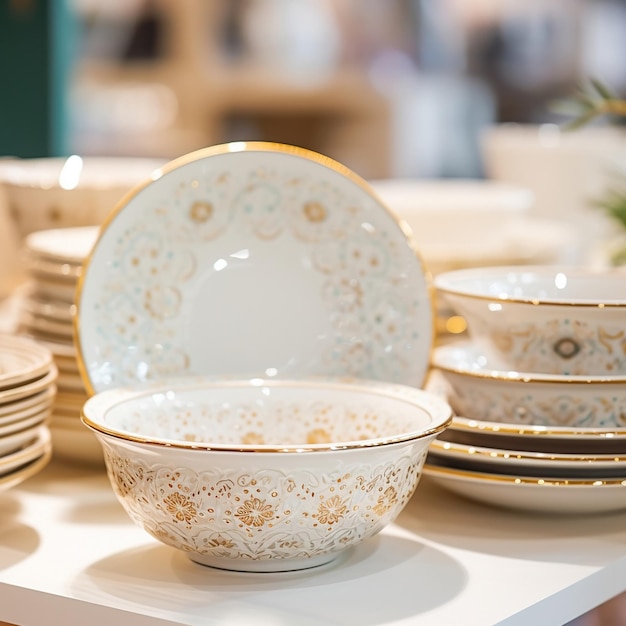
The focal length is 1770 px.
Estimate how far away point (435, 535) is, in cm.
100.8
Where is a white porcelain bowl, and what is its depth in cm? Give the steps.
Pixel: (265, 465)
Endpoints: (106, 465), (424, 459)
Span in the image = √((424 - 106)² + (465 - 459)²) = 318 px
True span ≈ 16.6 cm
Distance from the camera = focal length · true span / span in the image = 1770 · 16.6 / 318 = 92.4 cm
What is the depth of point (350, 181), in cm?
108.9
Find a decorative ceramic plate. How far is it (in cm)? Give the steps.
Pixel: (252, 277)
Endpoints: (81, 277), (426, 274)
Span in the image = √((426 - 81)² + (277 - 274)²) = 345 px
True span ≈ 21.3 cm
Distance from the camera = focal length · true span / span in the image = 1770 · 21.3 / 345 = 109.3 cm
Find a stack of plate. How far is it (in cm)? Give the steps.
Pixel: (57, 326)
Endpoints: (49, 230), (71, 458)
Span in the image = √((71 - 49)² + (458 - 230)²) = 229 px
True span ≈ 14.6 cm
Distance from the camera = focal length · true span / span in the image = 1770 · 14.6 / 229 = 112.8 cm
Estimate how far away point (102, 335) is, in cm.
106.0
